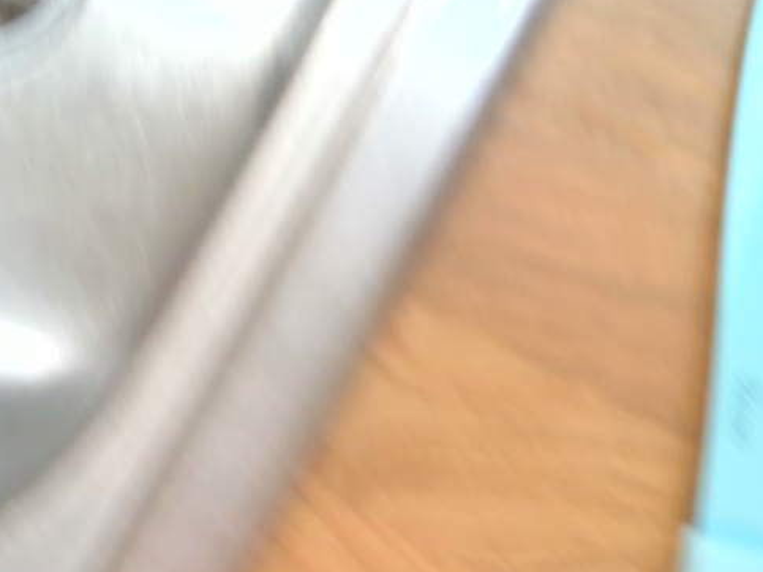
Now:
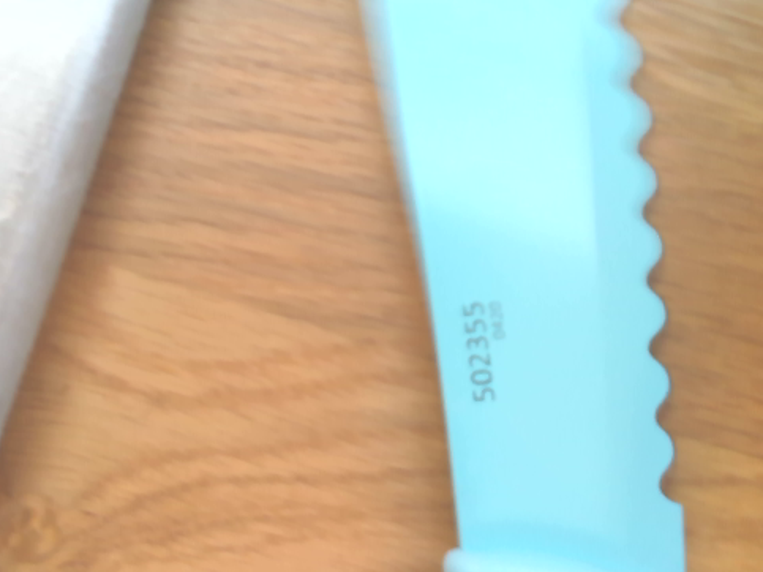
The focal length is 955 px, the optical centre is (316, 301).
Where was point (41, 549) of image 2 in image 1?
[329, 472]
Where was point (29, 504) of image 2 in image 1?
[330, 448]
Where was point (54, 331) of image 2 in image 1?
[365, 338]
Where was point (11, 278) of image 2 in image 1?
[354, 305]
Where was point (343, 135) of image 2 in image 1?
[582, 241]
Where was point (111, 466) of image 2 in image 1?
[387, 434]
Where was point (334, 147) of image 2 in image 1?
[574, 248]
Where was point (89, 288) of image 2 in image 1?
[392, 314]
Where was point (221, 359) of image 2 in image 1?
[472, 377]
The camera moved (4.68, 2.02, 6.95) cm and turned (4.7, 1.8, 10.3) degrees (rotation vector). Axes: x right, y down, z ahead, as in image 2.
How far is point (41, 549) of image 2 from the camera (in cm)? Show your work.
In image 1: (329, 472)
Lens distortion: small
With the camera's turn undone = (329, 472) rotated by (-4.7, -1.8, -10.3) degrees = (337, 551)
Disparity in x = 337 - 41 = 296 px
Pixels from centre = 337 - 316 = 21 px
Depth = (focal length * move right - pixels from centre * move ahead) / disparity = (955 * 4.68 - 21 * 6.95) / 296 = (4469.4 - 145.95) / 296 = 4323.45 / 296 = 14.6 cm
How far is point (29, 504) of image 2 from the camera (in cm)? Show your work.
In image 1: (330, 448)
Lens distortion: small
With the camera's turn undone = (330, 448) rotated by (-4.7, -1.8, -10.3) degrees = (334, 527)
Disparity in x = 334 - 29 = 305 px
Pixels from centre = 334 - 316 = 18 px
Depth = (focal length * move right - pixels from centre * move ahead) / disparity = (955 * 4.68 - 18 * 6.95) / 305 = (4469.4 - 125.1) / 305 = 4344.3 / 305 = 14.2 cm
